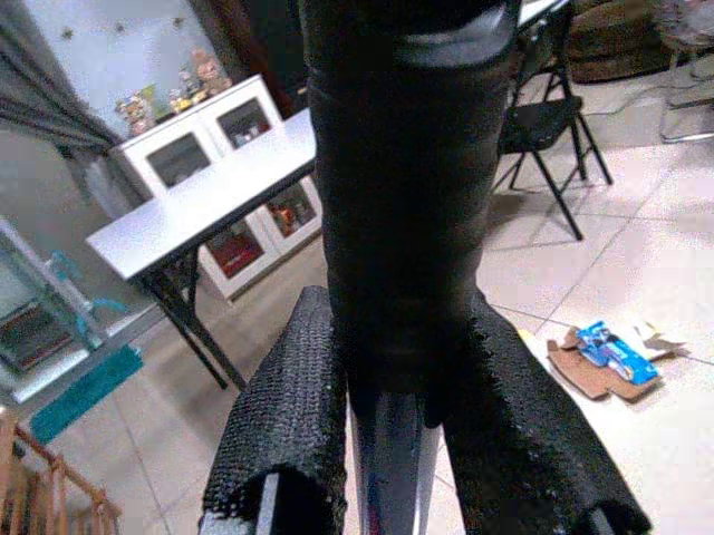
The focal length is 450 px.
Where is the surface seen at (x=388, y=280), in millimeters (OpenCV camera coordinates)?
(4, 2, 63)

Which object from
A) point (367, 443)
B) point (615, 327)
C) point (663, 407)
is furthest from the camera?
point (615, 327)

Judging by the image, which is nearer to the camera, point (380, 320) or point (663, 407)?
point (380, 320)

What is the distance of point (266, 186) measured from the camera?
1.06 metres

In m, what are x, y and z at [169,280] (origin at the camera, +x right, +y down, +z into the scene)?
(-0.391, 0.037, 0.935)

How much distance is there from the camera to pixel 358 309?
0.07 metres

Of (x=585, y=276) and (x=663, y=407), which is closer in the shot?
(x=663, y=407)

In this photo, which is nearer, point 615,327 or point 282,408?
point 282,408

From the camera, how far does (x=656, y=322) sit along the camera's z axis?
115.5cm

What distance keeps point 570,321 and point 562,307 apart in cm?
6.7

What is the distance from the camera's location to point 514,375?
68 millimetres

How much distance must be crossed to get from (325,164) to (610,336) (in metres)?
1.26

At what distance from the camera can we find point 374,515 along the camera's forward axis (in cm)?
10.3

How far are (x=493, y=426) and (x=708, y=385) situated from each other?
1.20 m

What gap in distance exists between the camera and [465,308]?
2.78 inches

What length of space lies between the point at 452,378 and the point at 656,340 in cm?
122.3

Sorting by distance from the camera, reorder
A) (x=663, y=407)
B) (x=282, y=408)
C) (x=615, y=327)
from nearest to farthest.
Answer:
(x=282, y=408) → (x=663, y=407) → (x=615, y=327)

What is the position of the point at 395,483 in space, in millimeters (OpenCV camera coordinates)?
(8, 46, 94)

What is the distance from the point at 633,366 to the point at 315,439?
1.20 m

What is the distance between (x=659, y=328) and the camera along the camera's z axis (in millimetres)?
1140

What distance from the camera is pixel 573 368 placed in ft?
3.66

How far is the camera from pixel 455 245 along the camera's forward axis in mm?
61
